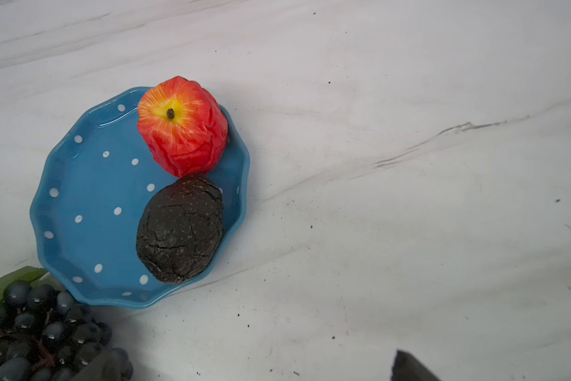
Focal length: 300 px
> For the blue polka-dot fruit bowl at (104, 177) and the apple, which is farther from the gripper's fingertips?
the blue polka-dot fruit bowl
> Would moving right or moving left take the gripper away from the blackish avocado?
right
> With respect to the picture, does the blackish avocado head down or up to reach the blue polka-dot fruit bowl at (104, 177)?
up
